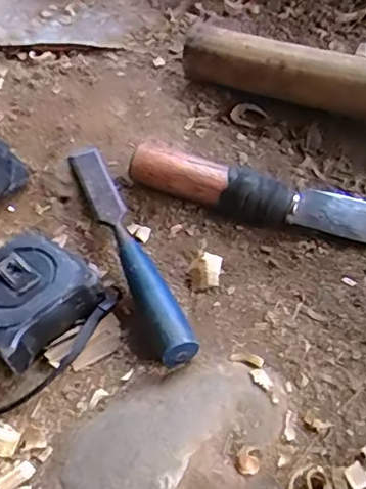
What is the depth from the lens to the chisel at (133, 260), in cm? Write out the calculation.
Edges: (78, 151), (184, 363)
Physical size across the line of sight: about 18.2 cm
Size in pixels = sqrt((184 - 78)^2 + (363 - 151)^2) = 237 px
Focal length: about 570 px
Distance = focal length * physical size / size in pixels = 570 * 18.2 / 237 = 43.8 cm
